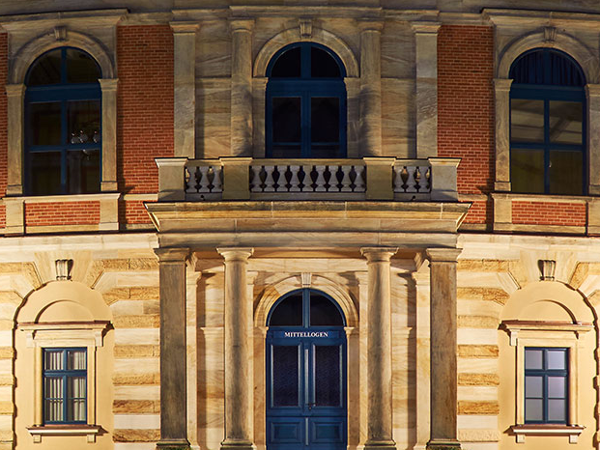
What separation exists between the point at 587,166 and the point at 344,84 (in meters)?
5.67

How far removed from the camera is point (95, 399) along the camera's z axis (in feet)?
91.8

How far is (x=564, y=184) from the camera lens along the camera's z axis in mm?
29098

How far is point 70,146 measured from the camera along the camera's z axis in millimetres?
28706

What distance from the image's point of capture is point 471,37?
28.4 meters

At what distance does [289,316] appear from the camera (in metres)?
27.9

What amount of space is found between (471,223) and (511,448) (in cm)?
470

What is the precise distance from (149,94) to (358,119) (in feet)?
14.7

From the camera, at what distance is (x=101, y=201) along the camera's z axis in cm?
2810

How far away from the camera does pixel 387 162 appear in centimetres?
2617

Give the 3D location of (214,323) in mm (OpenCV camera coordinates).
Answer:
(-1736, 1979, 27237)

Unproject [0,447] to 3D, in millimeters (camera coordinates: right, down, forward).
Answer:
(-6180, 4595, 27808)

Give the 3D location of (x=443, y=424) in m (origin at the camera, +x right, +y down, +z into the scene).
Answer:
(2.74, 3.80, 25.78)

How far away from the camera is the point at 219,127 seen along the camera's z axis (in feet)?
90.8

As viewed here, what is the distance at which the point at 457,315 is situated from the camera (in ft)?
89.2

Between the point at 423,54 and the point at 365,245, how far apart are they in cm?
468

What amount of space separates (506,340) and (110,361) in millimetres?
8245

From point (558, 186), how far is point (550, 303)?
8.35ft
